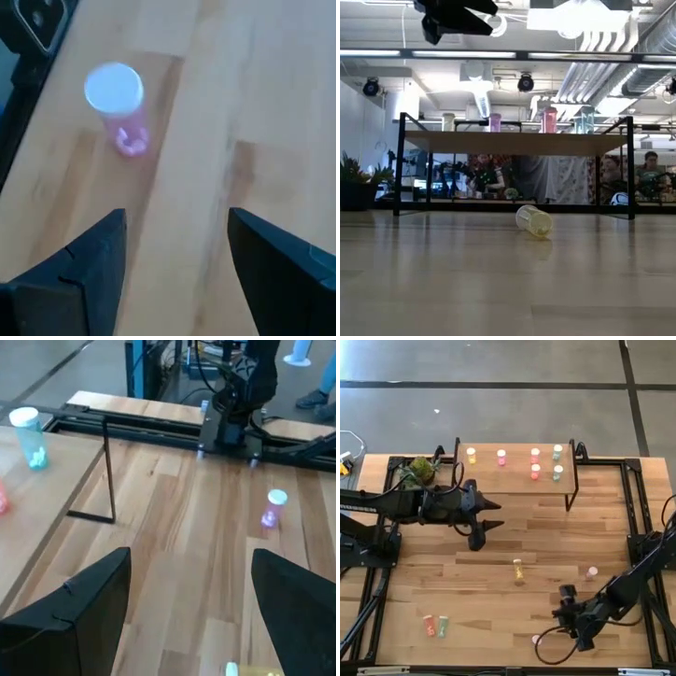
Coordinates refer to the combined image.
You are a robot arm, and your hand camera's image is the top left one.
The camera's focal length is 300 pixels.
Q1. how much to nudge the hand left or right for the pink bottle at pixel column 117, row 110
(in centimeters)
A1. Roughly 2.7 cm left for the pink bottle at pixel column 117, row 110.

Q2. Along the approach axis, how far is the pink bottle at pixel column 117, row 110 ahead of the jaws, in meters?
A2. 0.040 m more.

